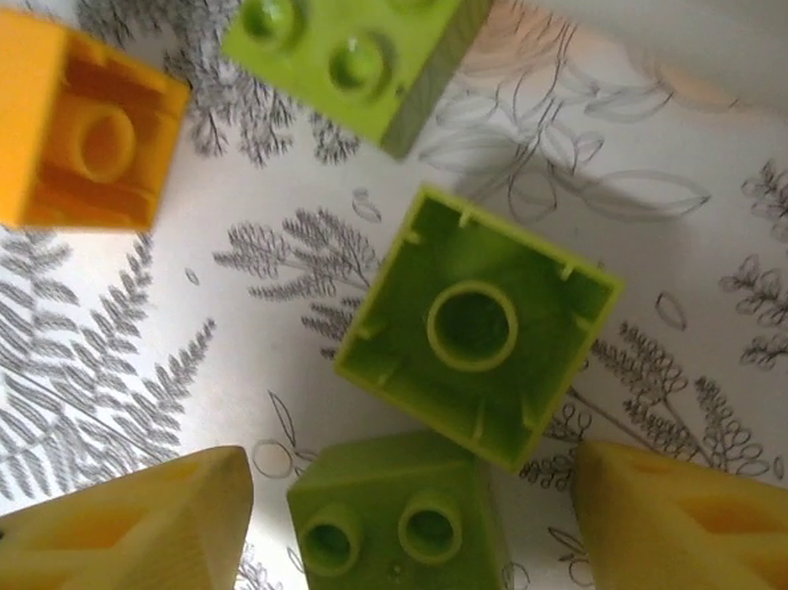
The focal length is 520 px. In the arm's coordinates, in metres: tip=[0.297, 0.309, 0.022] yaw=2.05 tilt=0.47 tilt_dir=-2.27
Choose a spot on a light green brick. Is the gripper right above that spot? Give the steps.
Light green brick: at (390, 510)
Going straight down, the gripper lands at: (413, 468)
Offset right in the picture ~ -0.001 m
Offset up in the picture ~ -0.003 m
Picture right, in the arm's axes = (cos(yaw), sin(yaw)) = (cos(2.05), sin(2.05)) = (-0.461, 0.887)
Picture up, in the arm's axes = (-sin(yaw), cos(yaw)) = (-0.887, -0.461)
Move = offset right * picture right + offset up * picture up = -0.001 * (-0.461, 0.887) + (-0.003) * (-0.887, -0.461) = (0.003, 0.000) m
Target = tip + move = (0.297, 0.309) + (0.003, 0.000) = (0.300, 0.309) m
Distance to move = sqrt(0.003**2 + 0.000**2) = 0.003 m
Lined up (within 0.02 m)? 0.003 < 0.02, so yes
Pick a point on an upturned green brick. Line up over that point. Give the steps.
Upturned green brick: at (476, 324)
Going straight down, the gripper lands at: (413, 468)
Offset right in the picture ~ 0.012 m
Offset up in the picture ~ 0.026 m
Picture right, in the arm's axes = (cos(yaw), sin(yaw)) = (cos(2.05), sin(2.05)) = (-0.461, 0.887)
Picture up, in the arm's axes = (-sin(yaw), cos(yaw)) = (-0.887, -0.461)
Move = offset right * picture right + offset up * picture up = 0.012 * (-0.461, 0.887) + 0.026 * (-0.887, -0.461) = (-0.029, -0.001) m
Target = tip + move = (0.297, 0.309) + (-0.029, -0.001) = (0.268, 0.308) m
Distance to move = sqrt((-0.029)**2 + (-0.001)**2) = 0.029 m
Lined up to begin with (within 0.02 m)? 0.029 >= 0.02, so no
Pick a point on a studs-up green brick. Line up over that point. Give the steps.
Studs-up green brick: at (356, 39)
Going straight down, the gripper lands at: (413, 468)
Offset right in the picture ~ -0.004 m
Offset up in the picture ~ 0.070 m
Picture right, in the arm's axes = (cos(yaw), sin(yaw)) = (cos(2.05), sin(2.05)) = (-0.461, 0.887)
Picture up, in the arm's axes = (-sin(yaw), cos(yaw)) = (-0.887, -0.461)
Move = offset right * picture right + offset up * picture up = -0.004 * (-0.461, 0.887) + 0.070 * (-0.887, -0.461) = (-0.060, -0.036) m
Target = tip + move = (0.297, 0.309) + (-0.060, -0.036) = (0.237, 0.273) m
Distance to move = sqrt((-0.060)**2 + (-0.036)**2) = 0.070 m
Lined up to begin with (within 0.02 m)? 0.070 >= 0.02, so no
